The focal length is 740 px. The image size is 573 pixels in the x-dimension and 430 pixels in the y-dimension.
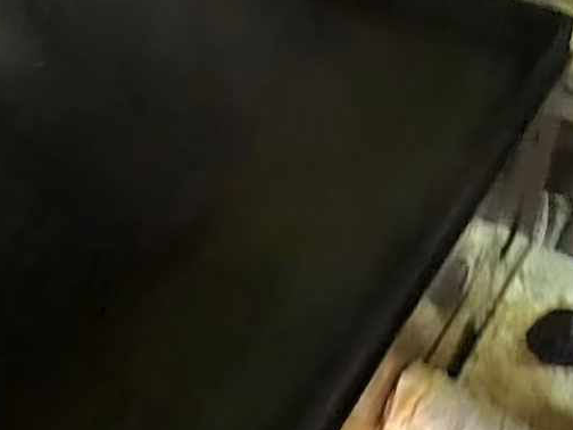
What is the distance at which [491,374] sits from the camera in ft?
2.101

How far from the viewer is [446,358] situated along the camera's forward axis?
62.6cm

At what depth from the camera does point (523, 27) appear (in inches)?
20.23

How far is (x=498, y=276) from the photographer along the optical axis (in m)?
0.686

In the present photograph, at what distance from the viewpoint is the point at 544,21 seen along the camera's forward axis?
19.77 inches

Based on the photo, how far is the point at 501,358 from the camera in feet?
2.107

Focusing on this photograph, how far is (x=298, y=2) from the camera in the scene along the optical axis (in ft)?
2.116

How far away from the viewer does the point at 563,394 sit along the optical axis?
0.638 metres

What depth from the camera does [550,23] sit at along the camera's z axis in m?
0.500
